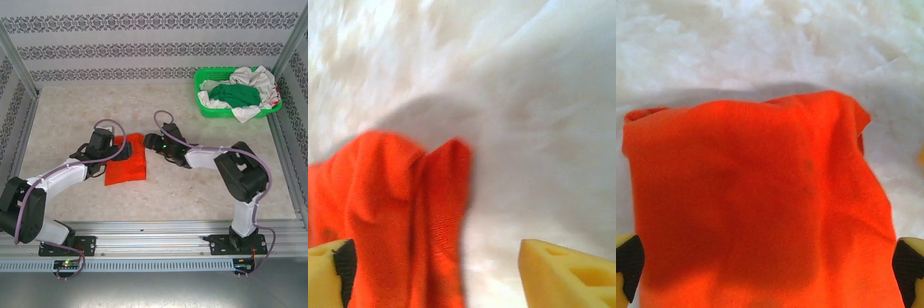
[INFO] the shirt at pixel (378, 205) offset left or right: left: 3.1 cm
